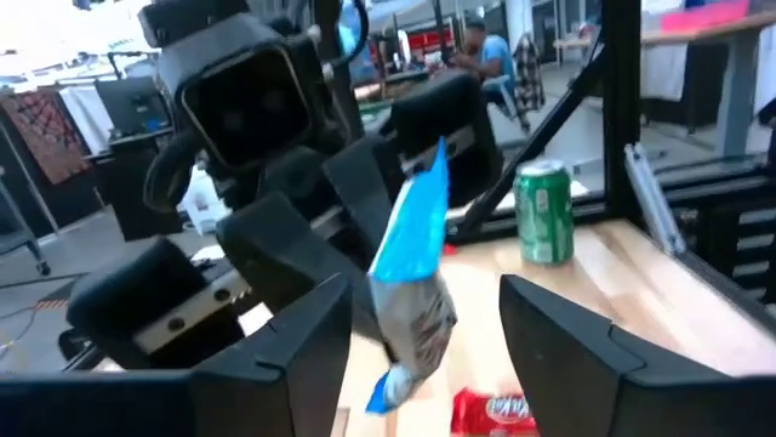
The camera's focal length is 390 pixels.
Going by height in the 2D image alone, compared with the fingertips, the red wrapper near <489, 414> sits lower.
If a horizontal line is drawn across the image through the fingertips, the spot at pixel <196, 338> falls below it.
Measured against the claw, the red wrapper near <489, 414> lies right.
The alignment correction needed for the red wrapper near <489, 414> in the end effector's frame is 63mm right and 181mm down.
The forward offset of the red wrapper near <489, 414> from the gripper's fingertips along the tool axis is 132mm.
